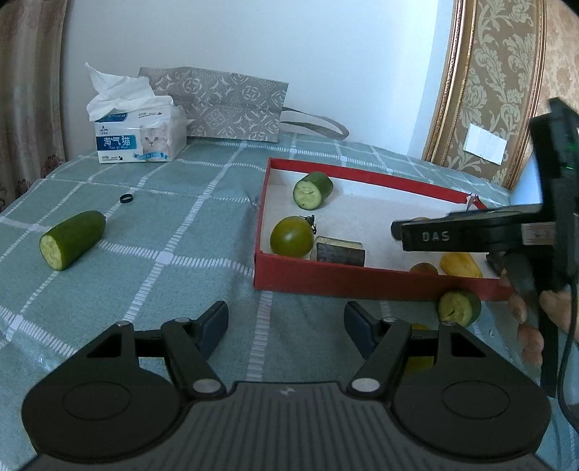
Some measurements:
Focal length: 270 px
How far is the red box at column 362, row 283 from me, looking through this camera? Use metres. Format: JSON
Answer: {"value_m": 0.184}
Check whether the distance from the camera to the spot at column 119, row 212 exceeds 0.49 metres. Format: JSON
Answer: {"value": false}
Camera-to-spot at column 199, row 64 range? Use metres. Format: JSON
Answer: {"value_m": 0.632}
